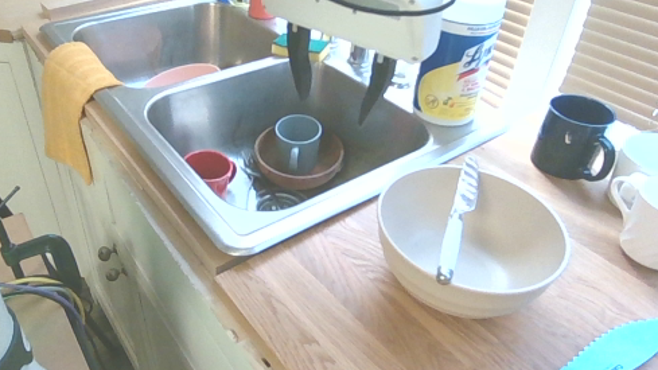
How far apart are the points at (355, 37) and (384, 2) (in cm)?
4.8
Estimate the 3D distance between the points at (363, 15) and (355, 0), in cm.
1.7
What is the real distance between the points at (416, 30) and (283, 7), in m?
0.156
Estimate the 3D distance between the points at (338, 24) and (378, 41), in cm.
4.7
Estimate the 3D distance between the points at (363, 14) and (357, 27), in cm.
1.6
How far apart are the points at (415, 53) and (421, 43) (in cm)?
1.3
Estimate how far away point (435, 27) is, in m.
0.483
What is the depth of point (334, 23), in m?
0.540
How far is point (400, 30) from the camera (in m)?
0.494
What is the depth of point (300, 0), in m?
0.555
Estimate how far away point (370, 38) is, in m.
0.520
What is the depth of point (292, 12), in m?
0.569
